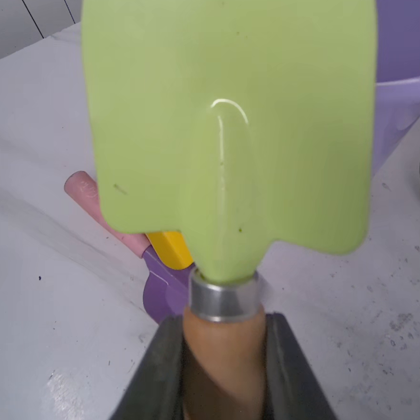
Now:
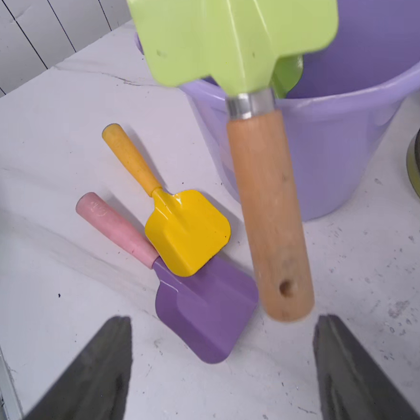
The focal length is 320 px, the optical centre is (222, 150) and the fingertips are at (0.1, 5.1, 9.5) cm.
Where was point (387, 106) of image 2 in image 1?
[413, 107]
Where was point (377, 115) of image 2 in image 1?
[400, 117]
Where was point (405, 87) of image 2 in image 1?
out of view
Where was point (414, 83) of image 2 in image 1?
out of view
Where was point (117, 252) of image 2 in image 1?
[106, 237]
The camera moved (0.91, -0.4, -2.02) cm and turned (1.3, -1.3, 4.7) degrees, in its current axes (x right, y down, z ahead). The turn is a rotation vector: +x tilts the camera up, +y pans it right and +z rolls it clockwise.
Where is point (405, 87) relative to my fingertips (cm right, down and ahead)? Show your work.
In image 1: out of view, so can't triangulate
Estimated depth ~ 16.5 cm
Right of the camera ~ 9.4 cm
Down from the camera ~ -3.0 cm
Offset = (right, down, depth) - fingertips = (9.4, -3.0, 16.5) - (0.1, 5.1, 9.5) = (9.3, -8.1, 7.0) cm
Between the fingers? no
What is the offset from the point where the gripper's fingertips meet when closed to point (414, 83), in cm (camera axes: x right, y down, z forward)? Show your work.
In image 1: out of view, so can't triangulate
Estimated depth ~ 16.5 cm
Right of the camera ~ 9.9 cm
Down from the camera ~ -3.2 cm
Offset = (right, down, depth) - fingertips = (9.9, -3.2, 16.5) - (0.1, 5.1, 9.5) = (9.8, -8.3, 7.0) cm
Between the fingers? no
